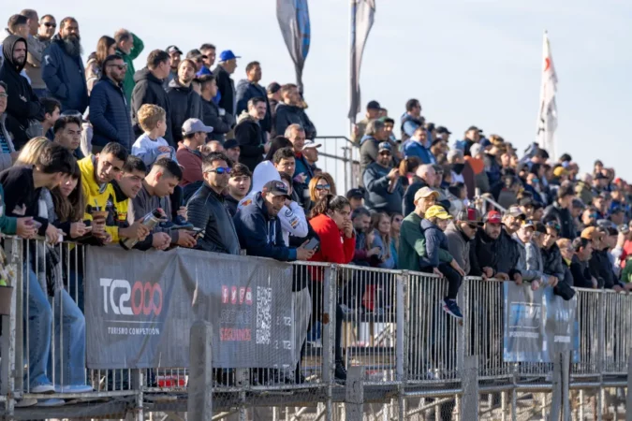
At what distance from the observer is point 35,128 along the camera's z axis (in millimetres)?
12039

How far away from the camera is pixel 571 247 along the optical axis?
59.6ft

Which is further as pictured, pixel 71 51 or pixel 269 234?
pixel 71 51

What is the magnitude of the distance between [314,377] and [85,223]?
3.48m

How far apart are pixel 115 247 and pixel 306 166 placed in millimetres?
6241

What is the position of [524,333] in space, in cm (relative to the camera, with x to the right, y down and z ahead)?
(250, 148, 1563)

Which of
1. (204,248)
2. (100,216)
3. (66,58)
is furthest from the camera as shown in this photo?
(66,58)

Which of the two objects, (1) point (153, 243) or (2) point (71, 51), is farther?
(2) point (71, 51)

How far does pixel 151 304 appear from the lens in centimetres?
935

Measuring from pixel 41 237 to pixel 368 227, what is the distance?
271 inches

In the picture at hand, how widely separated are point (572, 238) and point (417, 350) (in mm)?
11335

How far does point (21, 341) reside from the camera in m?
8.12

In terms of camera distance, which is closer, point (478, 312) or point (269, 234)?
point (269, 234)

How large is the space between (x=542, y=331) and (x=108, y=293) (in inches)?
333

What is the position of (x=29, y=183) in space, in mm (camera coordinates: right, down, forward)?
(-1814, -169, 8258)

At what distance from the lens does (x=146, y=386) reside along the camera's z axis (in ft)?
30.9

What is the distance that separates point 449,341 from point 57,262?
625 centimetres

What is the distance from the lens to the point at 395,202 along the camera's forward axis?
17.6 m

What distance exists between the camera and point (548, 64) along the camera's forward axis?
37.6m

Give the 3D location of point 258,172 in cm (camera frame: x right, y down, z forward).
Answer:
(-55, -37, 1263)

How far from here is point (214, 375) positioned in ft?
33.4

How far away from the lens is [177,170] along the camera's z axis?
32.5ft

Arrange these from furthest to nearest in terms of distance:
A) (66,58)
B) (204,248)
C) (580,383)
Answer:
(580,383)
(66,58)
(204,248)
